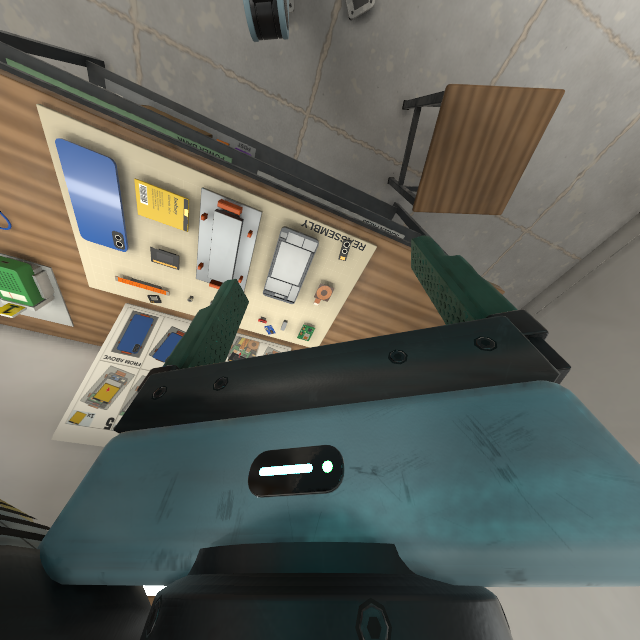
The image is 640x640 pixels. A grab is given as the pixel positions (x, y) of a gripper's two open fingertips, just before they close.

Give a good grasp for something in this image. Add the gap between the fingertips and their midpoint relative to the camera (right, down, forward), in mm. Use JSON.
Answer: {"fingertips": [[310, 290], [334, 296]], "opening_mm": 57, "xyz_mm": [6, -61, 531]}

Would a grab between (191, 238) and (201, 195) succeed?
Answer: No

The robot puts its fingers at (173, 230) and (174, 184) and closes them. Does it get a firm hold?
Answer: Yes

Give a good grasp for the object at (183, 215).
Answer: [[164, 180], [166, 230]]

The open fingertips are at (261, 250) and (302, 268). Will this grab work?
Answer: No

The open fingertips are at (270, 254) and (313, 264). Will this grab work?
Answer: Yes

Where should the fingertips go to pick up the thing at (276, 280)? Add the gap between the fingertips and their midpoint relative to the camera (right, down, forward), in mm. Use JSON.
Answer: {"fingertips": [[268, 259], [309, 273]], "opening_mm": 90, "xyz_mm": [-65, -112, 487]}

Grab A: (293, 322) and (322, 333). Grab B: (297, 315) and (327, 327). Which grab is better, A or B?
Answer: A

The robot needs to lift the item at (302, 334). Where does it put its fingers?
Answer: [[295, 329], [316, 335]]

